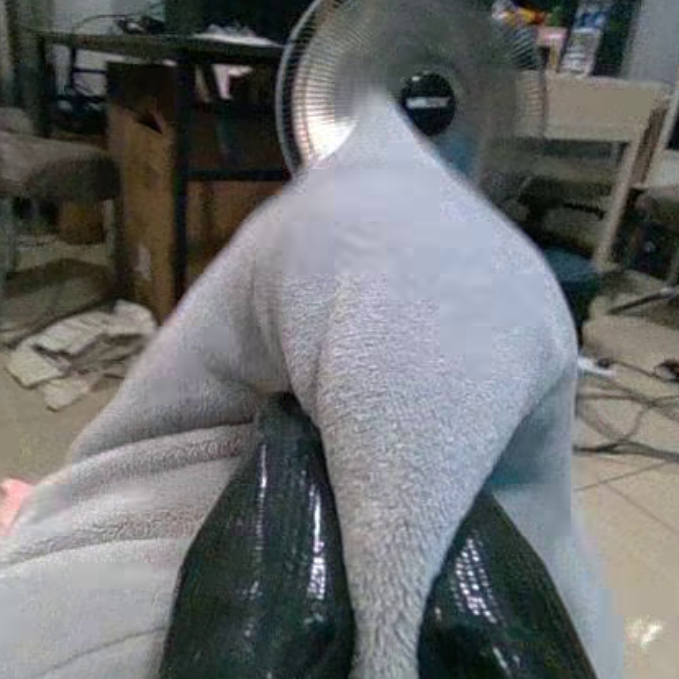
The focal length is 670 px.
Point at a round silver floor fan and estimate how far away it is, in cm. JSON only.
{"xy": [419, 33], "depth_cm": 101.5}
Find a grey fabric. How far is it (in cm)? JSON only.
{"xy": [374, 294], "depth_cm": 8.1}
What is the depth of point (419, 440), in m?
0.066
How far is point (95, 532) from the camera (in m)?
0.106
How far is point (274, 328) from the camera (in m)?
0.095
